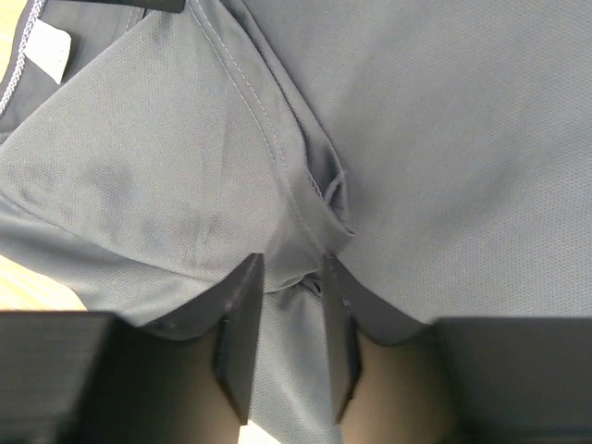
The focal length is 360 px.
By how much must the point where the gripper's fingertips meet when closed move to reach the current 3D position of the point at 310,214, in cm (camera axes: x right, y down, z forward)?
(0.9, -2.1, 1.5)

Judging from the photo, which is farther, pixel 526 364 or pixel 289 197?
pixel 289 197

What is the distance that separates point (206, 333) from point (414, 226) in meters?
0.117

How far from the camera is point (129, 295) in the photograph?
195 millimetres

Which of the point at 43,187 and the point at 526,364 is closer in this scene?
the point at 526,364

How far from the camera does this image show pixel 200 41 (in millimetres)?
173

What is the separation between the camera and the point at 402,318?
3.34 inches

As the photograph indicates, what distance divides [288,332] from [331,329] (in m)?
0.066

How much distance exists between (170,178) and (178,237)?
0.101 feet

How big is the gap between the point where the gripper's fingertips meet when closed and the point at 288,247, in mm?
21

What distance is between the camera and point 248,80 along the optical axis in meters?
0.170

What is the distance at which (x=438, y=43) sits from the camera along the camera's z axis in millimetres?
149

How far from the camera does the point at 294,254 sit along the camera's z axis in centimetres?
16.8

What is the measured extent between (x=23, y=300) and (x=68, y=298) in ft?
0.119

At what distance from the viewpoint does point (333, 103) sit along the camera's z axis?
0.533 ft

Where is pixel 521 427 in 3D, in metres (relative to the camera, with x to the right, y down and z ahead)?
(0.018, 0.017, 0.029)

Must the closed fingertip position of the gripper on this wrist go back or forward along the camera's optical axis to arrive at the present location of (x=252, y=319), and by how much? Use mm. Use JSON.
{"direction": "back", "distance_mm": 30}

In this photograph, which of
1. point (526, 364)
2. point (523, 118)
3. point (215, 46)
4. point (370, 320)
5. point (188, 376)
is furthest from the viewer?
point (215, 46)

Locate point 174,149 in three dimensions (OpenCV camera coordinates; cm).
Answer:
(-6.2, -3.7, 18.3)

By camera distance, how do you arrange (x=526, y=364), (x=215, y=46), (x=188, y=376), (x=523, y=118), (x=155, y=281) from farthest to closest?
1. (x=155, y=281)
2. (x=215, y=46)
3. (x=523, y=118)
4. (x=188, y=376)
5. (x=526, y=364)

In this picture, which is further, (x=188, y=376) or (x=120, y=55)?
(x=120, y=55)

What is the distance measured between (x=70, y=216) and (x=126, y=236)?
0.029m

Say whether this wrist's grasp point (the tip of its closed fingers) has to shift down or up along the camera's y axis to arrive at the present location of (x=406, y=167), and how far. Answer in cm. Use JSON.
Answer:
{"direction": "up", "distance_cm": 4.2}

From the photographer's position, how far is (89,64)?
187mm

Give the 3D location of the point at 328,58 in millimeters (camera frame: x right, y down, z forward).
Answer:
(14, -72, 160)

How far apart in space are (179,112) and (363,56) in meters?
0.092

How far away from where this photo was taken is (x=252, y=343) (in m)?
0.124
